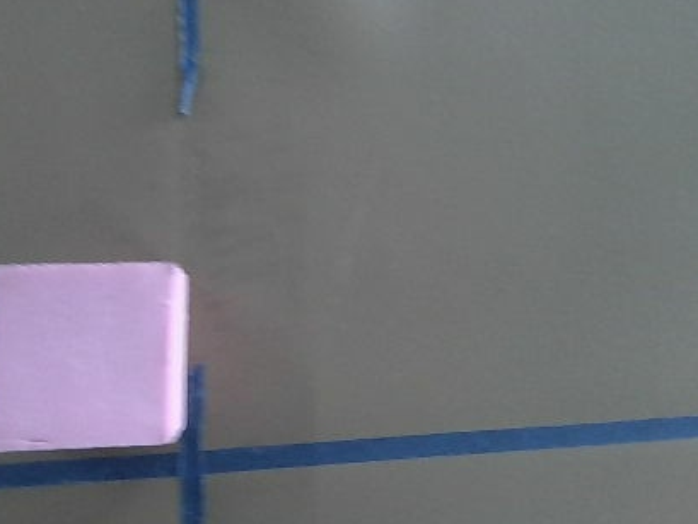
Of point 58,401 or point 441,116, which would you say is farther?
point 441,116

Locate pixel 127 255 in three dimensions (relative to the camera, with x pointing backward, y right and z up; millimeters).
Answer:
(-335, -94, 3)

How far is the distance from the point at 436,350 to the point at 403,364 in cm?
1.6

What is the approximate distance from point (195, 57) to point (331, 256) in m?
0.106

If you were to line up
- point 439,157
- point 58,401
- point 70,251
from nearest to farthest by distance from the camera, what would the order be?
point 58,401
point 70,251
point 439,157

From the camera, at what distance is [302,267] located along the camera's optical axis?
1.135ft

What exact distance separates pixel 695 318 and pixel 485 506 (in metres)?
0.132

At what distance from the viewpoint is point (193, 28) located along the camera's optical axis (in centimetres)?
35.3

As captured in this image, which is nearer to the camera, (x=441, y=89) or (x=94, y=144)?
(x=94, y=144)

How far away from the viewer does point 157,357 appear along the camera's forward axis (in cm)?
28.2

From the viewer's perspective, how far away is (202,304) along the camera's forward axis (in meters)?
0.338

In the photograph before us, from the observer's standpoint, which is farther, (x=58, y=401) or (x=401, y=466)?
(x=401, y=466)

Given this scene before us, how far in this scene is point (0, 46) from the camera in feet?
1.116

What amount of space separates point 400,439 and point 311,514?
5.0cm

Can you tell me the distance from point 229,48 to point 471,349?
0.170m

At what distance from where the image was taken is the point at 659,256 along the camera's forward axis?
370mm

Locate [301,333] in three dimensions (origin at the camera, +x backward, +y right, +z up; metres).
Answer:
(-0.342, -0.021, -0.031)

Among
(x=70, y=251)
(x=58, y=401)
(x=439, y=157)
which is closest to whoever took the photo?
(x=58, y=401)

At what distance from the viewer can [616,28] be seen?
38.1cm

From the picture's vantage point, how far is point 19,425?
0.902 feet

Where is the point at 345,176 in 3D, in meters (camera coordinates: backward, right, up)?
(-0.354, -0.002, 0.038)

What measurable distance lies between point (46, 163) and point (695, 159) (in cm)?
29.3

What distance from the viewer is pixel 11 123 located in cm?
33.6
